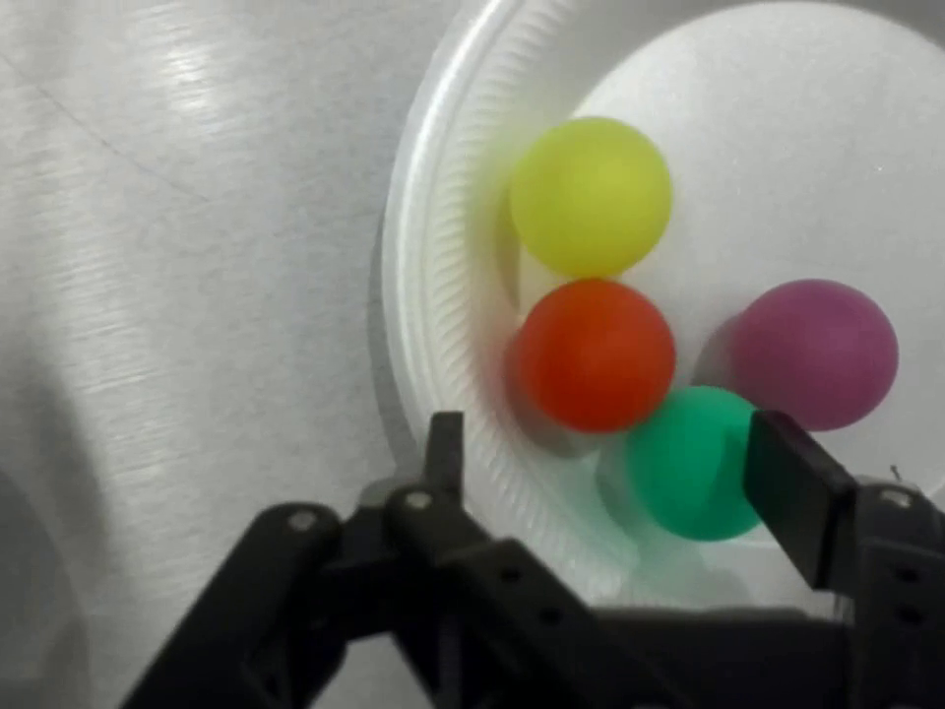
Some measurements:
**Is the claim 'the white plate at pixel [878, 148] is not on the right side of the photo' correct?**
No

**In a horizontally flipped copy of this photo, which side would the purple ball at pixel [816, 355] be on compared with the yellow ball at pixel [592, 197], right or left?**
Left

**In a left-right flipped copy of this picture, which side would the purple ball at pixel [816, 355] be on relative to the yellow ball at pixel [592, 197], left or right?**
Left

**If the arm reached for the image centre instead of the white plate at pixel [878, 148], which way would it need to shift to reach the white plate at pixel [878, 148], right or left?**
Right

